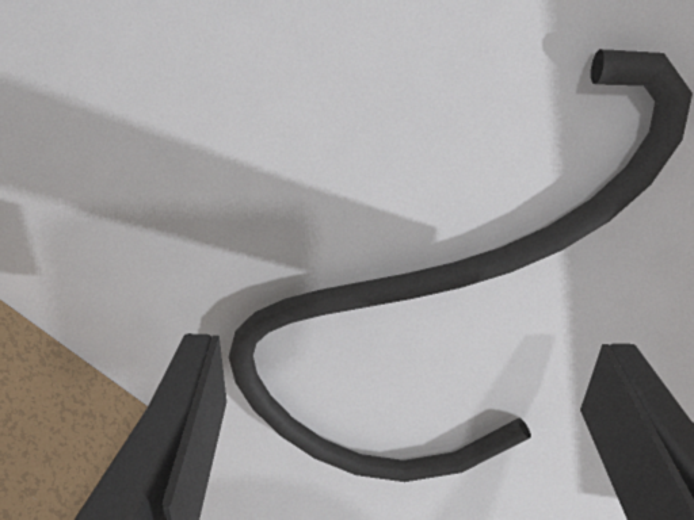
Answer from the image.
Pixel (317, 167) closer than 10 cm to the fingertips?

yes

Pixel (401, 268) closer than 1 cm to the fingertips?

no

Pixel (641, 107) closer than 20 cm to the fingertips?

yes

